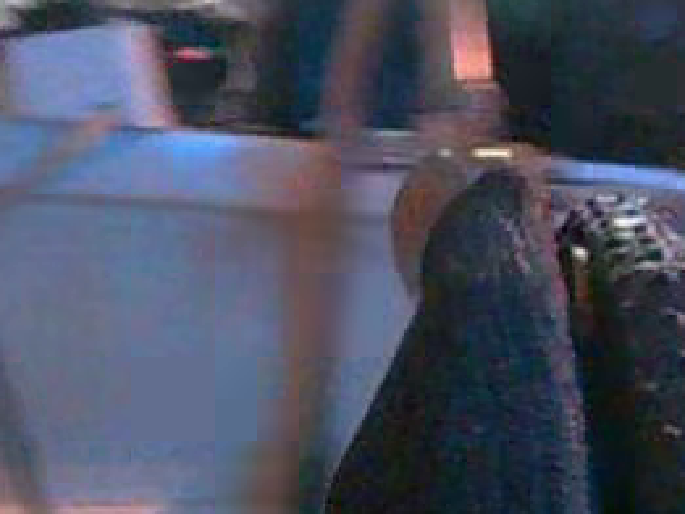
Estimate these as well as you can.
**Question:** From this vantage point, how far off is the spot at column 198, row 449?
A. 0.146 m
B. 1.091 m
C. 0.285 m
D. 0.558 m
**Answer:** D

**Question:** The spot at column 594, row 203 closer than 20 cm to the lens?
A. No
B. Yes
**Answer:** B

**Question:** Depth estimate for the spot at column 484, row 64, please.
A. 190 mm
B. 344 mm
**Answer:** B

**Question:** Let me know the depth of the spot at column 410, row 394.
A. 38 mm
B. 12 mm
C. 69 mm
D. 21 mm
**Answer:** C

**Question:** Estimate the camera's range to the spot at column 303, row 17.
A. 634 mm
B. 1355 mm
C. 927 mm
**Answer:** A

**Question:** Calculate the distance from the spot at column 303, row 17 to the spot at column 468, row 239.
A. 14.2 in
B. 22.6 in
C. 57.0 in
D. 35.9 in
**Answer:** B

